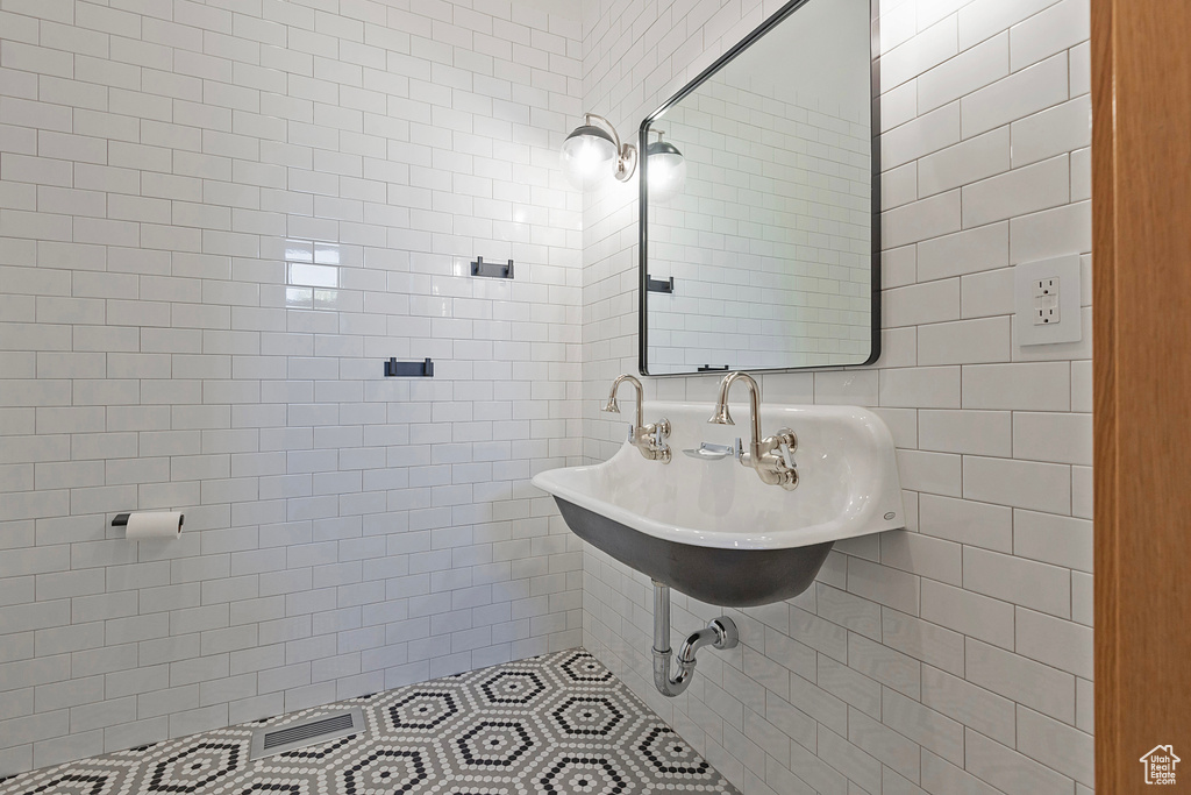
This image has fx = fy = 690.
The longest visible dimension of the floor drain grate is 0.29m.
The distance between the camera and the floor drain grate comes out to 1.76m.
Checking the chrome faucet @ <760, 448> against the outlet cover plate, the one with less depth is the outlet cover plate.
